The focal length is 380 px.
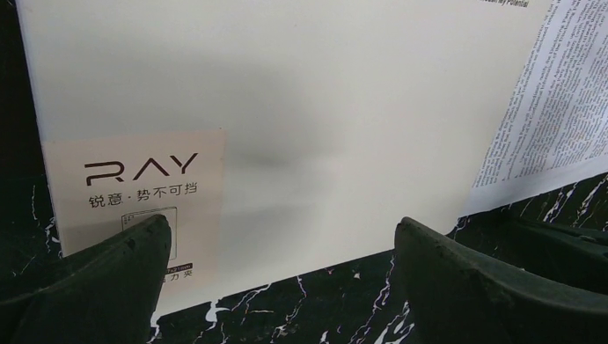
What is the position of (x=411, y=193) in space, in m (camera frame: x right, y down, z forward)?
(0.064, 0.013, 0.232)

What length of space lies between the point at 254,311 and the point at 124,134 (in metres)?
0.14

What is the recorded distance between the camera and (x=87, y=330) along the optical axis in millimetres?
86

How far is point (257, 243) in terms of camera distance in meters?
0.19

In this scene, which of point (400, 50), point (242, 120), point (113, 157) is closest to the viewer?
point (113, 157)

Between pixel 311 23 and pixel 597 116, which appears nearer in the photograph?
pixel 311 23

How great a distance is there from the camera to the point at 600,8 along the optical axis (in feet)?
0.74

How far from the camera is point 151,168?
0.450ft

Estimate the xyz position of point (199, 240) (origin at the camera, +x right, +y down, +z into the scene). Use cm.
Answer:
(-4.7, 3.1, 16.8)

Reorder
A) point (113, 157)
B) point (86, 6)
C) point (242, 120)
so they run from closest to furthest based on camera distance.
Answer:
point (86, 6) → point (113, 157) → point (242, 120)

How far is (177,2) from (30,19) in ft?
0.14

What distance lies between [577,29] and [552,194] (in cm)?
15.0

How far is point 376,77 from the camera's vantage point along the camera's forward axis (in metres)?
0.17

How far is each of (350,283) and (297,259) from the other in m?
0.06

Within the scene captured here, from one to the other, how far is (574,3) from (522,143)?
0.09 m

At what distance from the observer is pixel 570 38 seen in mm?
229

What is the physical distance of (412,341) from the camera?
35.0 centimetres

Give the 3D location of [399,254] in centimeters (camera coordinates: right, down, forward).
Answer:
(3.6, 3.1, 14.5)

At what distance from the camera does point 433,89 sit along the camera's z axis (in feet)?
0.64

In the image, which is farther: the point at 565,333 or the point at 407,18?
the point at 407,18

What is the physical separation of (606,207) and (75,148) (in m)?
0.47

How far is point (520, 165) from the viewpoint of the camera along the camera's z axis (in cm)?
27.6

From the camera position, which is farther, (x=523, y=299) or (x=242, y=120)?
(x=242, y=120)
